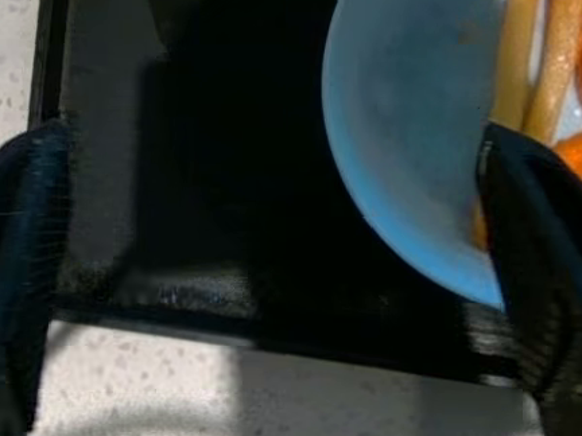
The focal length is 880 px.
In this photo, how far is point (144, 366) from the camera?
0.302 metres

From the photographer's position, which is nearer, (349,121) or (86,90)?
(349,121)

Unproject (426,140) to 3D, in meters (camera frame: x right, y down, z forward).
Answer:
(0.041, -0.024, 0.277)

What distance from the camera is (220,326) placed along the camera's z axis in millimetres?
286

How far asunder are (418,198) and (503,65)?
47 mm

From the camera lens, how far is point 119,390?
304 millimetres

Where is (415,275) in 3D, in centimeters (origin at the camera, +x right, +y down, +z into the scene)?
(3.9, 1.8, 28.4)

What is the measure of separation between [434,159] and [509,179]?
0.153 m

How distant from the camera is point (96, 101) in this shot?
0.287 meters

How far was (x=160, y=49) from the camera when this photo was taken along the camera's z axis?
11.18 inches

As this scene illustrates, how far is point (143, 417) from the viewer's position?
30.4 centimetres

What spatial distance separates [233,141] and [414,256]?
0.080 meters

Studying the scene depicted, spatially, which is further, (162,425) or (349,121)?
(162,425)

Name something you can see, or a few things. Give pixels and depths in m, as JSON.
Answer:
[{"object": "bowl", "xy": [415, 49], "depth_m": 0.275}]

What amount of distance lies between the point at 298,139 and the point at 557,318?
0.602 feet

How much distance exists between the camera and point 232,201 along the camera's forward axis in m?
0.287

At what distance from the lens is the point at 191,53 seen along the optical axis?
0.930ft
